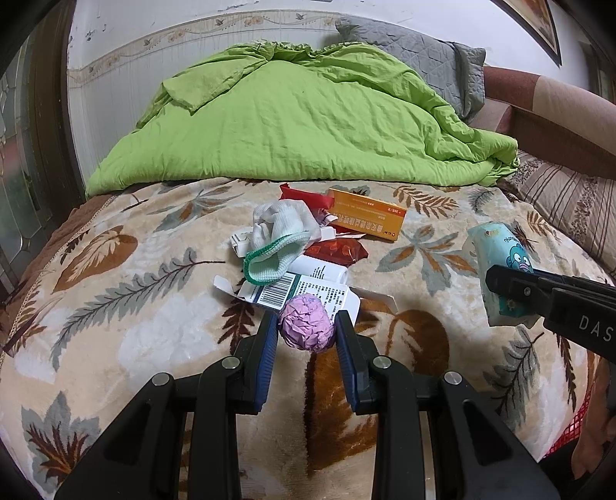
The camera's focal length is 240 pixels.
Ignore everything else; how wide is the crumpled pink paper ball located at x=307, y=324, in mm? 25 millimetres
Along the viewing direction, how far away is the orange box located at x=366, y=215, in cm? 28.8 centimetres
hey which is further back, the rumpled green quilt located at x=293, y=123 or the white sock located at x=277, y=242 the rumpled green quilt
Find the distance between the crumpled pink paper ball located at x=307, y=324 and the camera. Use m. 0.108 metres
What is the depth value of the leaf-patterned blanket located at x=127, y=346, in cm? 15.5 centimetres
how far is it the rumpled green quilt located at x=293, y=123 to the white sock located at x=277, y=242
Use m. 0.438 metres
